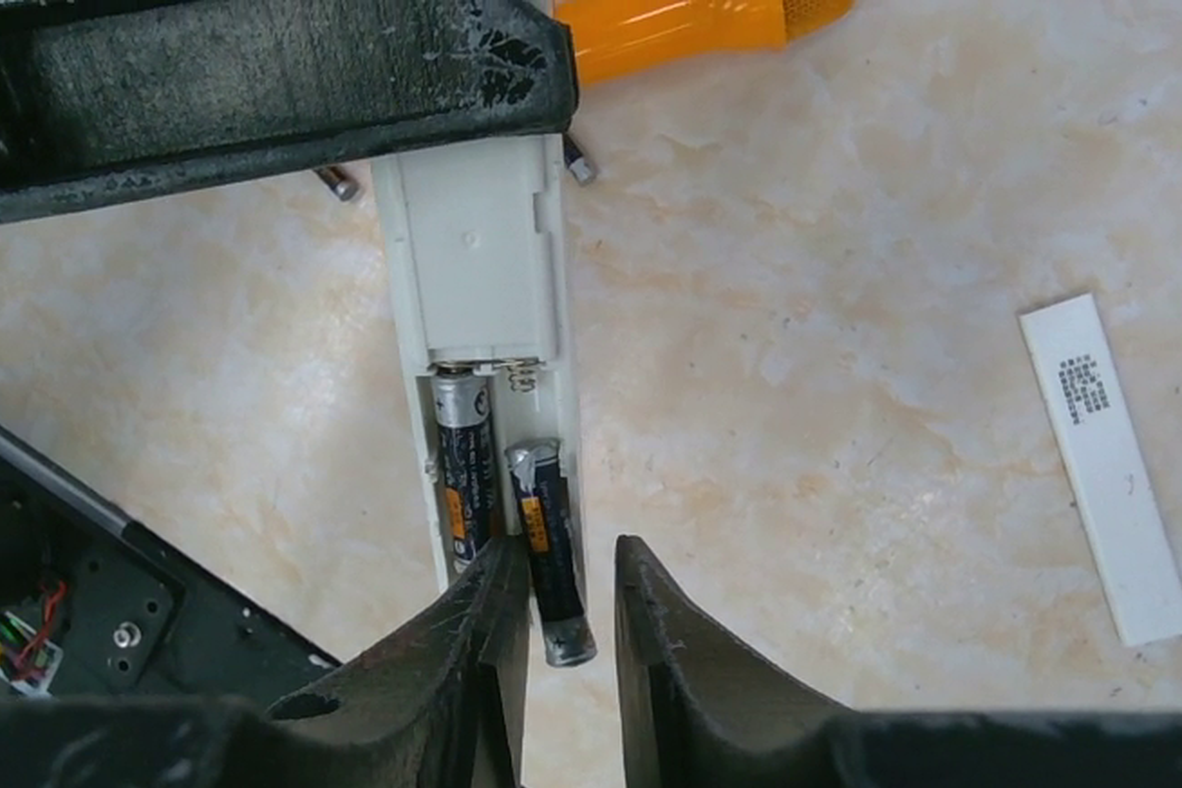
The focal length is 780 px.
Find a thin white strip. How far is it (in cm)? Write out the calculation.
Position in the image: (1063, 329)
Edge pixels: (1055, 306), (1157, 639)
Apparent span = √((1157 − 1055)² + (639 − 306)²) = 348 px
Actual span ≈ 15.0 cm
Distance from the camera = focal length × actual span / apparent span = 780 × 15.0 / 348 = 33.6 cm
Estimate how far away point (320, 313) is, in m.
0.38
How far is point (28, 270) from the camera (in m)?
0.41
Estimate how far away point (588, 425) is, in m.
0.37
